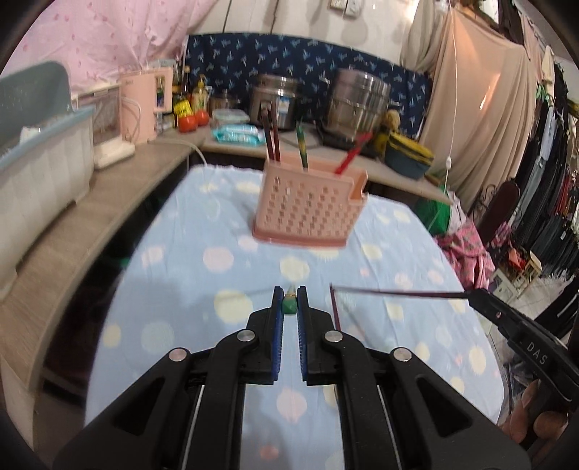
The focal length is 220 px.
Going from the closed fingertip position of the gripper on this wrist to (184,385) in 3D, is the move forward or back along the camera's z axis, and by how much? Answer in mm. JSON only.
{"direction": "back", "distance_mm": 80}

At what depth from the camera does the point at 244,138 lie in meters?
0.721

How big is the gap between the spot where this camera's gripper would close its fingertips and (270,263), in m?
0.227

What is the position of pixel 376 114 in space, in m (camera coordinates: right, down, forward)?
(0.379, -0.525, 0.815)

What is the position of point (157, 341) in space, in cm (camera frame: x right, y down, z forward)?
(-16.2, 13.1, 21.4)

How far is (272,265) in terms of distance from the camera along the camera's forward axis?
352 mm

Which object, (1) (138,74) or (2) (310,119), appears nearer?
(1) (138,74)

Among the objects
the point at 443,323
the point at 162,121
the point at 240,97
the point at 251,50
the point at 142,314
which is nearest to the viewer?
the point at 142,314

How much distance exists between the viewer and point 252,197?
0.494 meters

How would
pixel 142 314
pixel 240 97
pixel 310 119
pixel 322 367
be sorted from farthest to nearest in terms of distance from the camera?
pixel 310 119
pixel 240 97
pixel 142 314
pixel 322 367

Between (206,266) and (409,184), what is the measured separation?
0.832 meters

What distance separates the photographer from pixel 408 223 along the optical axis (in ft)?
1.934

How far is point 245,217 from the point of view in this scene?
0.428 m

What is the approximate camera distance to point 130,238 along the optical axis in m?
0.345

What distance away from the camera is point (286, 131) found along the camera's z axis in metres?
0.968

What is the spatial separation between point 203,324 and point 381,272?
1.050 ft

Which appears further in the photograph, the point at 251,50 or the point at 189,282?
the point at 251,50

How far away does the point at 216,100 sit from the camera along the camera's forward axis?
3.120ft

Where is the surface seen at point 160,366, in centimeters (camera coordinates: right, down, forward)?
(-4.1, 4.2, 5.3)

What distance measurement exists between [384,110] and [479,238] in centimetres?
86.3

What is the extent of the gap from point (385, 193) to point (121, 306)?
100.2 cm

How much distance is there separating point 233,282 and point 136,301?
14.8cm

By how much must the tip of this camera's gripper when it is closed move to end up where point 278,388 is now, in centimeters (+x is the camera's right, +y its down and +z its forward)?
(-1.3, 14.1, 8.0)

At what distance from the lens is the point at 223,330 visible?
0.829 feet

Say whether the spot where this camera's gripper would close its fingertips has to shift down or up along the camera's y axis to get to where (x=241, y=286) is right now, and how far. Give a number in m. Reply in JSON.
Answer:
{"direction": "down", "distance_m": 0.040}

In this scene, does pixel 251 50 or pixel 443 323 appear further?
pixel 251 50

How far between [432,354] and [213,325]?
0.340 meters
